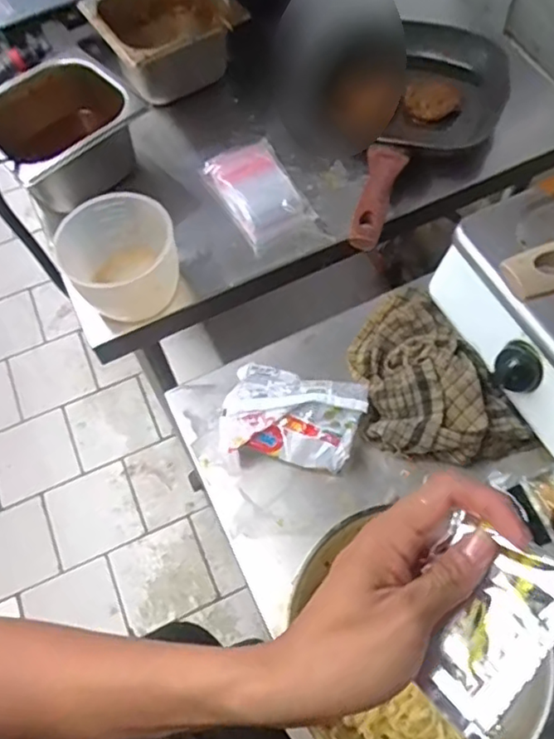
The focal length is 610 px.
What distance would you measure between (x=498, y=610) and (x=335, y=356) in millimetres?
397

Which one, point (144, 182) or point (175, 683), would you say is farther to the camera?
point (144, 182)

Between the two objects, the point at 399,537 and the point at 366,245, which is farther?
the point at 366,245

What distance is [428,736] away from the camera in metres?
0.446

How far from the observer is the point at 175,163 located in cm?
74.7

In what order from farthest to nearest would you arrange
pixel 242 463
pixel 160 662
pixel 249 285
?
pixel 249 285, pixel 242 463, pixel 160 662

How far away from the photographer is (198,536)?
4.356 ft

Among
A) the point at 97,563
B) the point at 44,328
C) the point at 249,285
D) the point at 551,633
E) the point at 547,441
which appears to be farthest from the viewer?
the point at 44,328

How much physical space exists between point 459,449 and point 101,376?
43.74 inches

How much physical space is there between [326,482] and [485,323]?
215 millimetres

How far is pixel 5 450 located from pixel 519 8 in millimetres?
1402

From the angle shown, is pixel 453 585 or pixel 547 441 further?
pixel 547 441

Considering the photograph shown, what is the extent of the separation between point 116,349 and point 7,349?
1004mm

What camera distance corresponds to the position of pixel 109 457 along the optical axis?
4.750 ft

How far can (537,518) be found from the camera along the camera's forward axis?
543 millimetres

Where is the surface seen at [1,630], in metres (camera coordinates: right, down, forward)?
(-0.156, 0.148, 0.349)

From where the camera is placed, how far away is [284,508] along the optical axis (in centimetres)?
57.0

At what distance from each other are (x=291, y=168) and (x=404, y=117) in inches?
7.64

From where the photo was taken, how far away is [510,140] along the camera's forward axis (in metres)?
1.048

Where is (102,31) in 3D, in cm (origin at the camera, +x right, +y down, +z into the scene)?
(-22.1, -42.9, 76.4)

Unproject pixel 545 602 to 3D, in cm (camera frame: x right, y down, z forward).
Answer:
(12.3, 10.7, 28.0)

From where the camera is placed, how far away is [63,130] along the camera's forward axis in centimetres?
79.8

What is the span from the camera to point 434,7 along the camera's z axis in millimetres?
1034
